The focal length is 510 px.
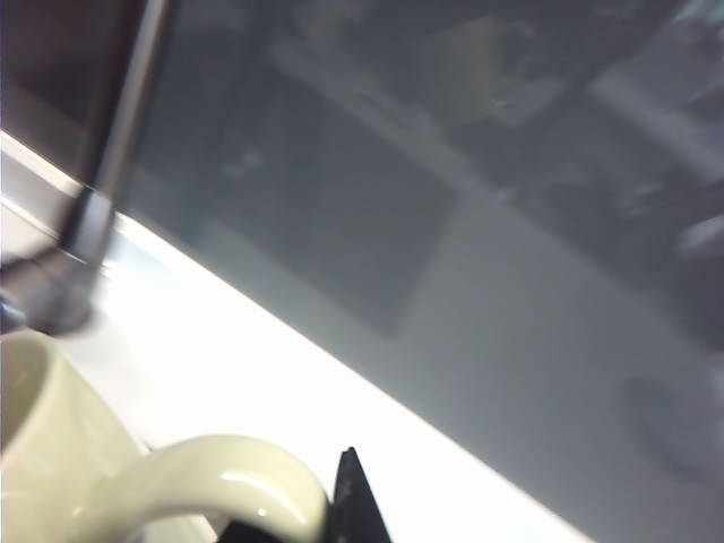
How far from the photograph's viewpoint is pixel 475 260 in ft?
1.179

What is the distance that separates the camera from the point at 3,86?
408 millimetres

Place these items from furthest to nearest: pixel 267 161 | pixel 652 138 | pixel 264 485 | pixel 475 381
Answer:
pixel 475 381, pixel 267 161, pixel 652 138, pixel 264 485

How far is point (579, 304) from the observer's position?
352 millimetres

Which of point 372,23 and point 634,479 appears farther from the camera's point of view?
point 634,479

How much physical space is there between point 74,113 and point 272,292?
0.675 feet

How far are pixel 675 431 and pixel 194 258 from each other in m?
0.397

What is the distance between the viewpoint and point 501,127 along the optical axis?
0.310m

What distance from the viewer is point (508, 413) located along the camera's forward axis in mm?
414

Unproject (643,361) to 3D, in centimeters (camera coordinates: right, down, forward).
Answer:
(18.9, 6.3, 35.7)

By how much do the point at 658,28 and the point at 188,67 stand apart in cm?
28.8

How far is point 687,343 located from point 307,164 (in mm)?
282

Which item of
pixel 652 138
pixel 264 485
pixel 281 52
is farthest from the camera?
pixel 281 52

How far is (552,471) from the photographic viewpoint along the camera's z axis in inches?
16.81

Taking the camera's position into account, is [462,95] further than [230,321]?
No

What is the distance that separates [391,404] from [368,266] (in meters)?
0.132

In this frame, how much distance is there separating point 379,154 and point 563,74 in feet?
0.392

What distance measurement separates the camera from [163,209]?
1.386 ft

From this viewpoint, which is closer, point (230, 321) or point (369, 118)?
point (369, 118)

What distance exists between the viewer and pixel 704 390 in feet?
1.158

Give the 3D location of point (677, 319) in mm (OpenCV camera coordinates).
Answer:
(200, 32, 336)

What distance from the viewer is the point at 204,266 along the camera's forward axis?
43.9 cm

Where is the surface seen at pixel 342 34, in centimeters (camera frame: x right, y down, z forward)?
(-1.6, -14.3, 31.3)
